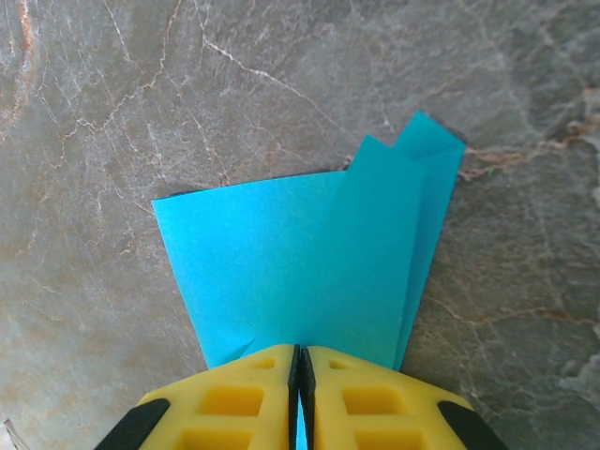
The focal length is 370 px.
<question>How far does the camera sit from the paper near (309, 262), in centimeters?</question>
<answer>8.0 centimeters.</answer>
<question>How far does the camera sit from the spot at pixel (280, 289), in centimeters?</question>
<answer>8.8 centimeters.</answer>
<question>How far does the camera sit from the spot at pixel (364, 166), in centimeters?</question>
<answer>6.5 centimeters.</answer>
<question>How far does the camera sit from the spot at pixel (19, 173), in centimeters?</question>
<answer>16.9 centimeters.</answer>
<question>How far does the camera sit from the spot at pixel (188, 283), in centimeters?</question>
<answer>11.0 centimeters.</answer>
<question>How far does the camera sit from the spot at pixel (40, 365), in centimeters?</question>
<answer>27.7 centimeters.</answer>
